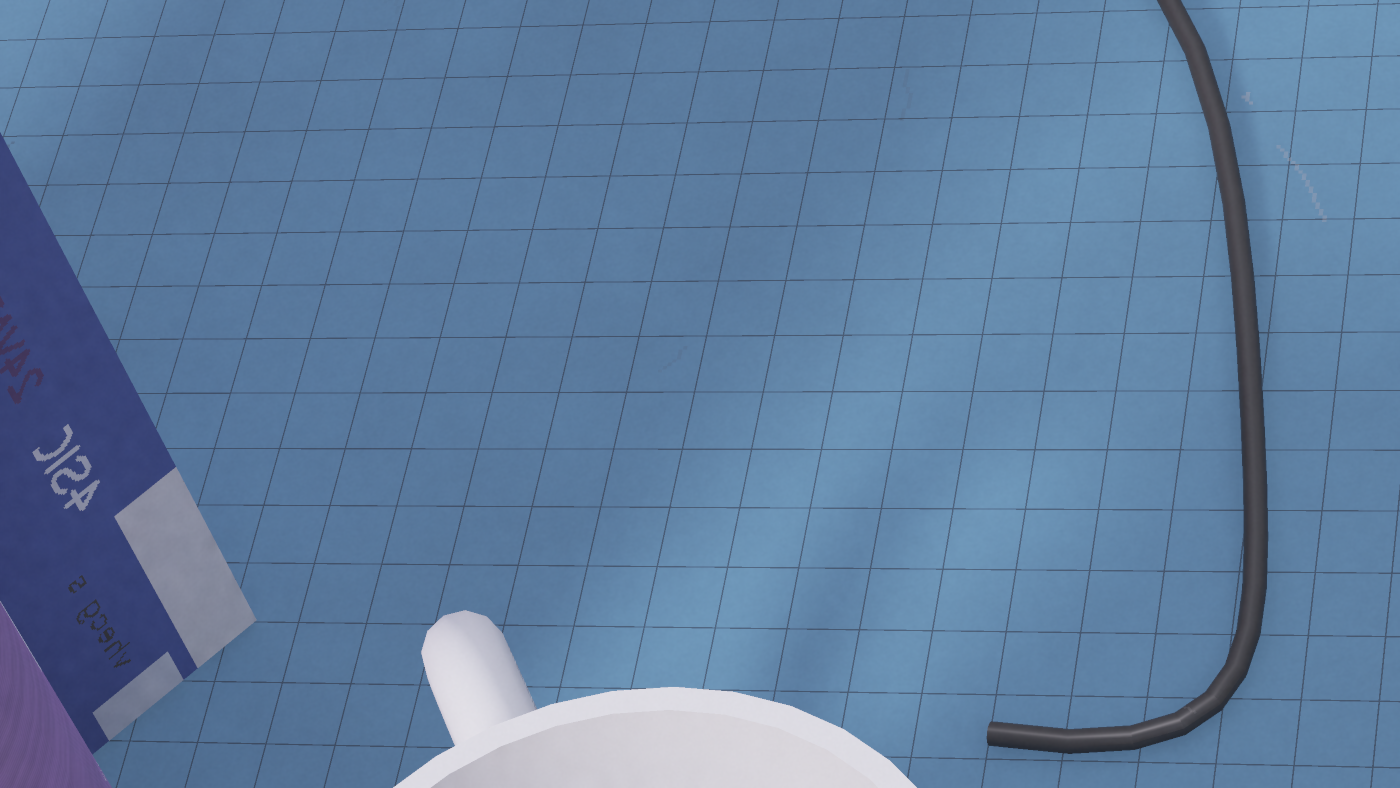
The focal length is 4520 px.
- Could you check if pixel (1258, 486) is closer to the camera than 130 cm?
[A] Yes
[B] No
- [A] Yes
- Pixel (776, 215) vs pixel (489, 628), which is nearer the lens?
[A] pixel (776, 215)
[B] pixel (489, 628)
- [B] pixel (489, 628)
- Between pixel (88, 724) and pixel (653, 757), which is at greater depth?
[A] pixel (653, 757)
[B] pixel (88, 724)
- [B] pixel (88, 724)
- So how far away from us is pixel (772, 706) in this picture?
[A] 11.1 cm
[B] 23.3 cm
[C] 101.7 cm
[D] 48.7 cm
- [D] 48.7 cm
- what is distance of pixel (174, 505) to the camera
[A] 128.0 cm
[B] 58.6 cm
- [B] 58.6 cm
